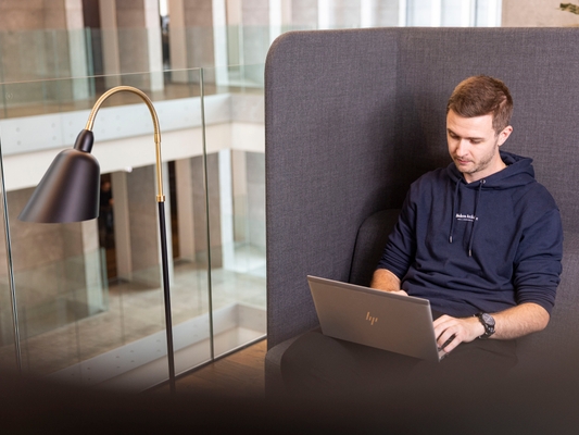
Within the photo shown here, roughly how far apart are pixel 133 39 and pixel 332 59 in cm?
502

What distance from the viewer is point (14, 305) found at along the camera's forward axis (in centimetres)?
253

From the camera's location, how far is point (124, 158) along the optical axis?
5.04 m

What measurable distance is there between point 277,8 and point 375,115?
4.74 meters

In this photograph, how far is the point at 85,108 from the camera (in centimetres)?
430

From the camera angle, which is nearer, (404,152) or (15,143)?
(404,152)

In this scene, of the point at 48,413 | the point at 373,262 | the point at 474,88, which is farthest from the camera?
the point at 373,262

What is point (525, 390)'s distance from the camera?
268 mm

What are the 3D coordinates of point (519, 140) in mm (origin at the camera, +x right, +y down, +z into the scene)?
(693, -230, 2088)

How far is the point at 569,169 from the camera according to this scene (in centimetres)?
202

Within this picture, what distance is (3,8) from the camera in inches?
266

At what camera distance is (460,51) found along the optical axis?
218 cm

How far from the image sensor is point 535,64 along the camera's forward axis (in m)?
2.04

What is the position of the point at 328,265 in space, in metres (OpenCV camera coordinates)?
(0.12, 0.15, 2.14)

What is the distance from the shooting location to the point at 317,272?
6.90 feet

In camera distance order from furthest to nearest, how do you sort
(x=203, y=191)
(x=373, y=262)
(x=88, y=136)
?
(x=203, y=191)
(x=373, y=262)
(x=88, y=136)

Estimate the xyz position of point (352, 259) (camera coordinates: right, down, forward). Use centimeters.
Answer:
(20, 14, 225)

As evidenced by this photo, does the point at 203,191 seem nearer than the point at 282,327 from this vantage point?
No

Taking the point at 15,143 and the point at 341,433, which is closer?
the point at 341,433

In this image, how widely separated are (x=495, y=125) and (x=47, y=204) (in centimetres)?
113

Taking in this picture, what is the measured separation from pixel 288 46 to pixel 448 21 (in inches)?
159

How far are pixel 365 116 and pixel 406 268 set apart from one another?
1.61ft

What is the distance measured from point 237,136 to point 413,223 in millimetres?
2681
